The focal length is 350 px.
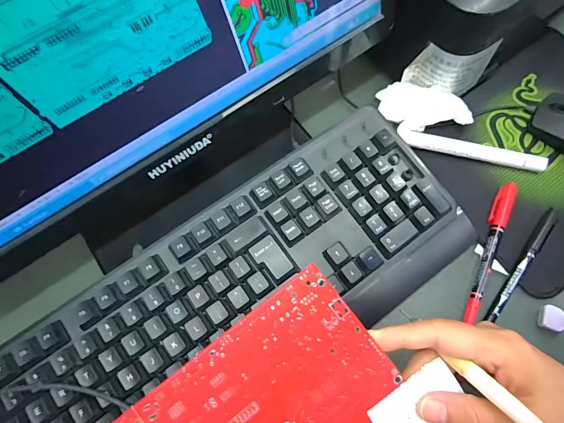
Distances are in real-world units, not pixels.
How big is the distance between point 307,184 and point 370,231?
67 millimetres

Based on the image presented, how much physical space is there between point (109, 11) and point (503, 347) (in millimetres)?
280

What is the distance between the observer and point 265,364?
20.8 centimetres

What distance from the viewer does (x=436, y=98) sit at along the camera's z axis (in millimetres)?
334

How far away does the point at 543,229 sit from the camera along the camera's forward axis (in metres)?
0.29

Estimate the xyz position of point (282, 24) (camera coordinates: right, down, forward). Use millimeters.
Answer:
(2, -132, 253)

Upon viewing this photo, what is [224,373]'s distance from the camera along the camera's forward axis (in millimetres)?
208

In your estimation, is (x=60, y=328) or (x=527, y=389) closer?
(x=527, y=389)

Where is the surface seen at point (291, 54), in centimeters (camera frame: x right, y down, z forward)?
(0.9, -12.1, 27.6)

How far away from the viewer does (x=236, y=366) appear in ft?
0.68

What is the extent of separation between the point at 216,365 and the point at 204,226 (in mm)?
118

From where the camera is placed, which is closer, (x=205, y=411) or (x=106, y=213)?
(x=205, y=411)

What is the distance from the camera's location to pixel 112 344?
0.896ft

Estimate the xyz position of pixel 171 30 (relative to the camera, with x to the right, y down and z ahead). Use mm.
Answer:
(-64, -106, 216)

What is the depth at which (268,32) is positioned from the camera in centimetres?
25.1

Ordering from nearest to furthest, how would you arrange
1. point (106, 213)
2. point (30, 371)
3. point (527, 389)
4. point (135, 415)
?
point (527, 389)
point (135, 415)
point (30, 371)
point (106, 213)

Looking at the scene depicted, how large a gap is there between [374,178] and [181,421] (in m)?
0.22

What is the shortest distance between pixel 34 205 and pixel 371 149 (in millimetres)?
255

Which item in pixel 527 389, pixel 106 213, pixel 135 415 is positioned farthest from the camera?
pixel 106 213

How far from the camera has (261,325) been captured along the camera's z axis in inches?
8.34

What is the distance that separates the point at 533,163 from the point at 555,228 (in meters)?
0.06

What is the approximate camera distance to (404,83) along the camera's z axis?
1.134 ft

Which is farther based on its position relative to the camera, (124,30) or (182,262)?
(182,262)
